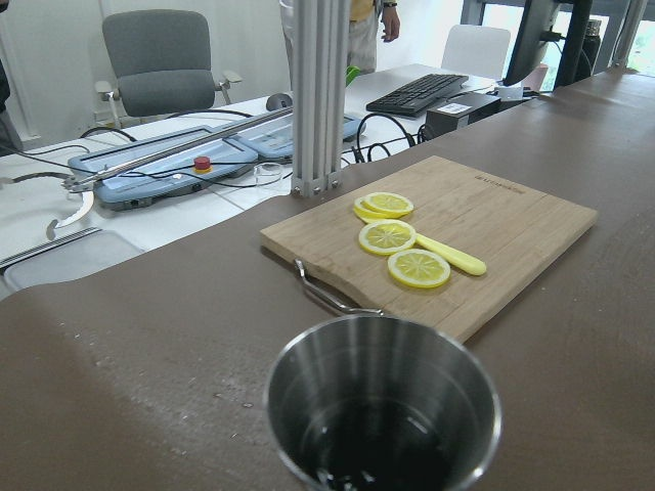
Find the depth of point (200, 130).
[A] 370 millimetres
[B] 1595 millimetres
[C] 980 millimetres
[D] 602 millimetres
C
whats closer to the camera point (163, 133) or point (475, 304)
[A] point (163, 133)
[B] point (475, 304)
B
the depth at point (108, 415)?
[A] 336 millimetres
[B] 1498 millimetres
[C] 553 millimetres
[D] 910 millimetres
A
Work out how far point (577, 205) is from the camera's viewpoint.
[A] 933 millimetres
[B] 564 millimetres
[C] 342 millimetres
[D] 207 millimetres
B
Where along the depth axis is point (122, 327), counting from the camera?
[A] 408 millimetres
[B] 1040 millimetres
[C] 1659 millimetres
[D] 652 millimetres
A
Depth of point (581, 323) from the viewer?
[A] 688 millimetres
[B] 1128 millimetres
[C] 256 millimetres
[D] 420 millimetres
D
